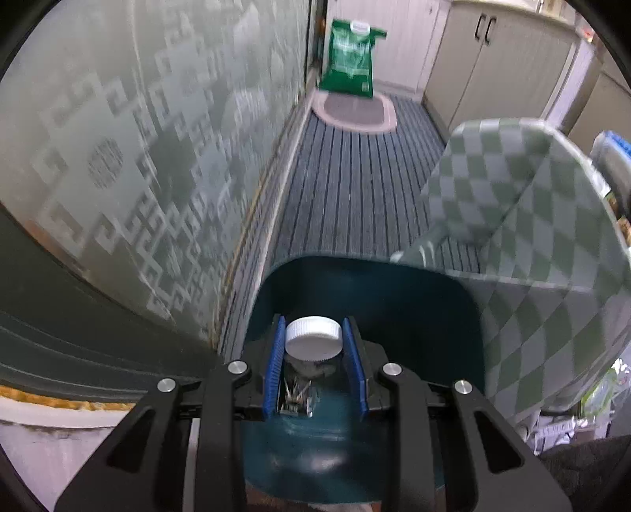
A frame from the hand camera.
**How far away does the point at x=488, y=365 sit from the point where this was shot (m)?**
roughly 0.178 m

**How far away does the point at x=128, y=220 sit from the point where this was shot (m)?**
roughly 0.124 m

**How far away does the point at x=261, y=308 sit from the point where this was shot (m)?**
roughly 0.212 m

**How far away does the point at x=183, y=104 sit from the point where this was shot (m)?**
roughly 0.148 m

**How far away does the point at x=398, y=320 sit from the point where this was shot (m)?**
roughly 0.306 m

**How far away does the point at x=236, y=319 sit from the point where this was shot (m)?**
roughly 0.360 m

